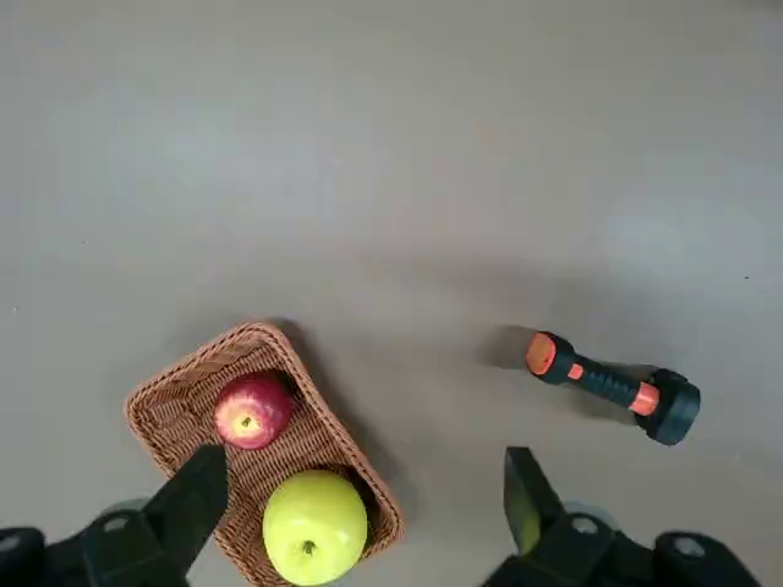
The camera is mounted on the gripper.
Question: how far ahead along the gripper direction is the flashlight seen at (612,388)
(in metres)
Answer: 0.33 metres

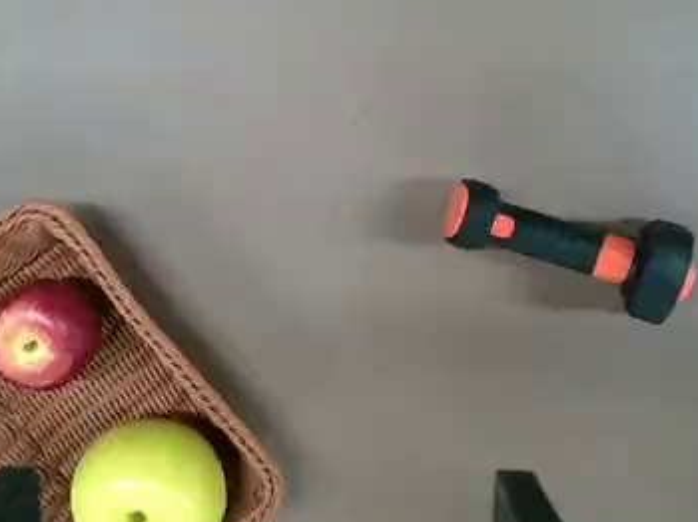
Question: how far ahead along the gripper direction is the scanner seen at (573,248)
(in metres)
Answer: 0.38 metres

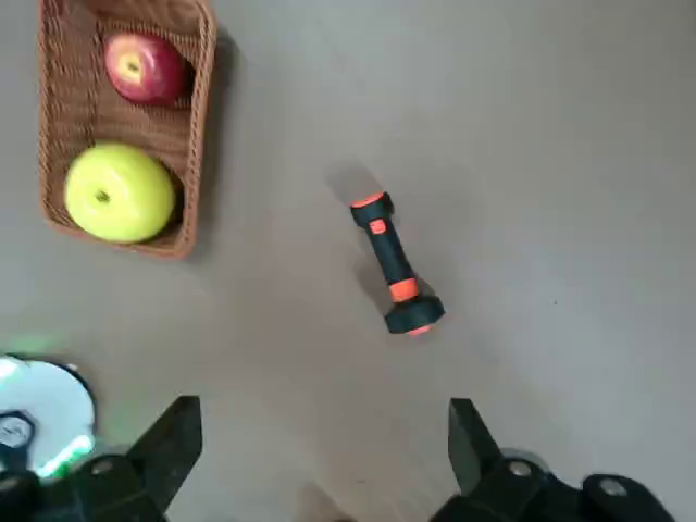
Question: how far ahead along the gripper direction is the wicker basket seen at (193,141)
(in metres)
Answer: 0.33 metres

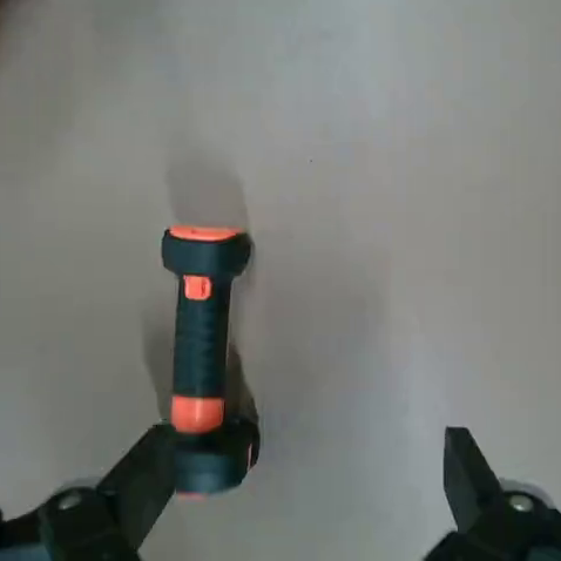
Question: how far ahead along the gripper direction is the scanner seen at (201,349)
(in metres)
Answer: 0.12 metres

